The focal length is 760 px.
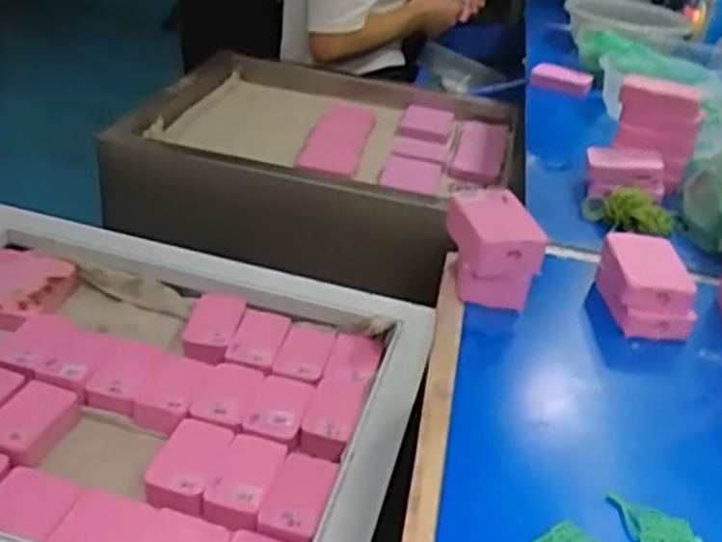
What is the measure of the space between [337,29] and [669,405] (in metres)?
0.89

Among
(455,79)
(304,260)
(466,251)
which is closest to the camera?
(466,251)

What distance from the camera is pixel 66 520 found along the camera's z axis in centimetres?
54.9

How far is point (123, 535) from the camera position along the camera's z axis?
21.39 inches

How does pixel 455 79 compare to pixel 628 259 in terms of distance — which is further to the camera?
pixel 455 79

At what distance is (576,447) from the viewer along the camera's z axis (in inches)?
15.88

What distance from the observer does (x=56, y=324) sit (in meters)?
0.70

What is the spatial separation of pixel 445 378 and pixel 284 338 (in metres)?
0.32

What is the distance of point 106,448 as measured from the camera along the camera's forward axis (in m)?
0.63

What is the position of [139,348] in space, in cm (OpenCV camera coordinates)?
(-20.2, 7.1, 69.1)

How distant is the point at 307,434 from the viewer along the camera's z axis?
62.6 cm

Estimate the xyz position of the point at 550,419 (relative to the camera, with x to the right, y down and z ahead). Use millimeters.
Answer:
(105, 82, 419)

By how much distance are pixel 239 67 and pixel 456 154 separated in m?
0.40

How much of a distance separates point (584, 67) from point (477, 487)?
737 millimetres

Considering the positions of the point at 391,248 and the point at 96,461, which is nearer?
the point at 96,461

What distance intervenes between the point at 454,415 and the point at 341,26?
2.905 ft

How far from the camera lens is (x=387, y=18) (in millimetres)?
1200

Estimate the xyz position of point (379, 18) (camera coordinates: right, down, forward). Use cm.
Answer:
(2.9, -39.5, 118.3)

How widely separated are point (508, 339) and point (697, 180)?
29.9cm

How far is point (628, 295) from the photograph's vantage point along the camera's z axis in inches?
19.03

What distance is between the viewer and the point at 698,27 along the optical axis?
1.11 metres

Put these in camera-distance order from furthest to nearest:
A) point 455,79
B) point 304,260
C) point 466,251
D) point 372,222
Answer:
point 455,79
point 304,260
point 372,222
point 466,251

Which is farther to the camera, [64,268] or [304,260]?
[304,260]
